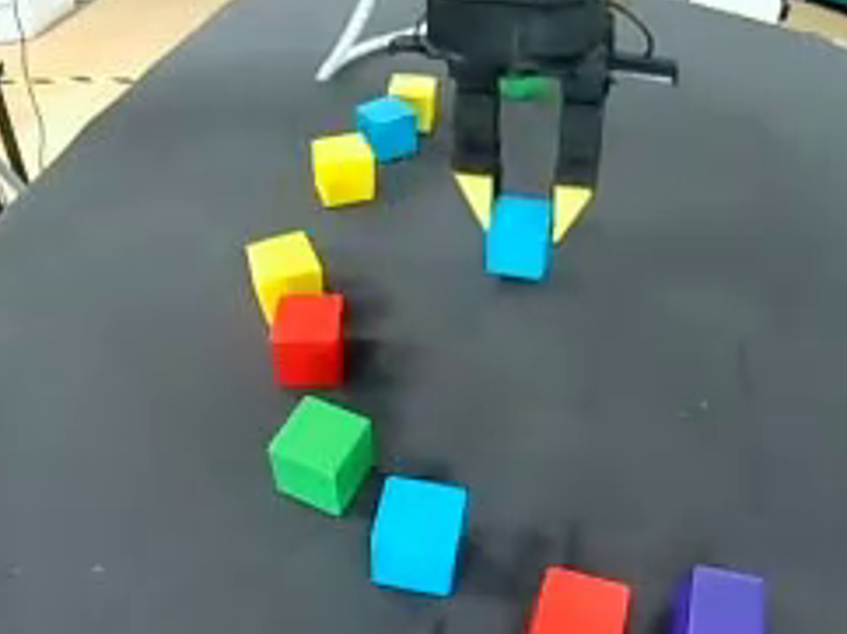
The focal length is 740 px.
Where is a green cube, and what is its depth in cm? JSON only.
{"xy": [323, 450], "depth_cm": 27.3}
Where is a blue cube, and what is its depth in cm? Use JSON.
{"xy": [418, 520], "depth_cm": 25.7}
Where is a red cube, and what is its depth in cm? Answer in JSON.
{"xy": [582, 618], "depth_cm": 24.0}
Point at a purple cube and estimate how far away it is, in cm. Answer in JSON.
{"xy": [722, 607], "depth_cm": 24.6}
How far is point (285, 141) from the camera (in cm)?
45.7
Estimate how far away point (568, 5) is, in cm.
24.3
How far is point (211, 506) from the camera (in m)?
0.287
